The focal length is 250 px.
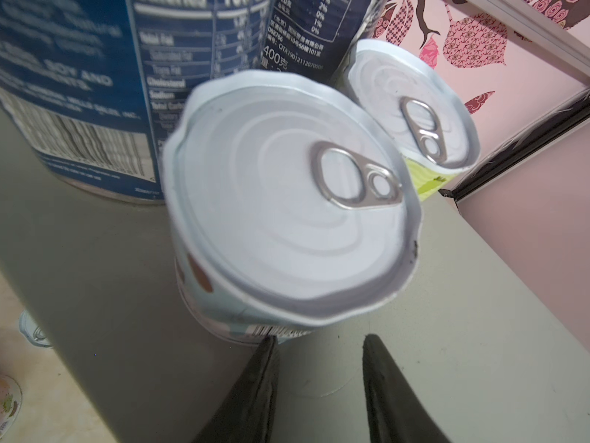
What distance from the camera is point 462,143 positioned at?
109 millimetres

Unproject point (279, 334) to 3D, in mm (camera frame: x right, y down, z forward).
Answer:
(-5, 35, 86)

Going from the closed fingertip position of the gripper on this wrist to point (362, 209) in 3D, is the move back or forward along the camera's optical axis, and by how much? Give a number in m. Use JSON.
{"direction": "back", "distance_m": 0.026}

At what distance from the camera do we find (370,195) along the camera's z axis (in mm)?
74

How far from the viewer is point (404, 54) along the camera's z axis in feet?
0.40

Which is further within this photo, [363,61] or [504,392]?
[504,392]

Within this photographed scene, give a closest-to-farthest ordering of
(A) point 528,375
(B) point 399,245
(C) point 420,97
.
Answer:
(B) point 399,245, (C) point 420,97, (A) point 528,375

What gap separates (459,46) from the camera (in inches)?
16.44

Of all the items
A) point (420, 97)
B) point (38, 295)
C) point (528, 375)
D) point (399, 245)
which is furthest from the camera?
point (528, 375)

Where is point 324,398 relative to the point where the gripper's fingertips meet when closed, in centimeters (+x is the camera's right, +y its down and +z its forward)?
(0.4, 2.0, 0.7)

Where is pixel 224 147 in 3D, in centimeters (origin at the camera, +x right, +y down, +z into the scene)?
(-1.7, -1.8, 6.3)

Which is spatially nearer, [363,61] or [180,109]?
[180,109]

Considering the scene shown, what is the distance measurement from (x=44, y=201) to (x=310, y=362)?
118 mm

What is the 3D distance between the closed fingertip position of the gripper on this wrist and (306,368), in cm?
1.4

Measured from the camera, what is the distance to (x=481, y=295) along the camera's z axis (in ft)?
0.50

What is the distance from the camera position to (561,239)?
0.56m

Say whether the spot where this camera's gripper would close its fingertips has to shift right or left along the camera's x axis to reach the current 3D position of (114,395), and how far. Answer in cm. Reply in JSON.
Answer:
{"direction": "left", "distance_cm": 6.5}

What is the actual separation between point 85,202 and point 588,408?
29.2cm

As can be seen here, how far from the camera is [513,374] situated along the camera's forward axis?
0.14 meters

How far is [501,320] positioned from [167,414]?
186 mm

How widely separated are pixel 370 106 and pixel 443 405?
134 mm

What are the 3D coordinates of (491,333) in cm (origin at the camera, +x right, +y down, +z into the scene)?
(12.0, 6.4, 14.3)

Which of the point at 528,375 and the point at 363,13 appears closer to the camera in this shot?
the point at 363,13

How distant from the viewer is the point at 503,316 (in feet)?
0.50

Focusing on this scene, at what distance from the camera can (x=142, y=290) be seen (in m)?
0.10

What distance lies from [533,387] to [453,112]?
15.6 cm

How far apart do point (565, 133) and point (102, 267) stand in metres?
0.91
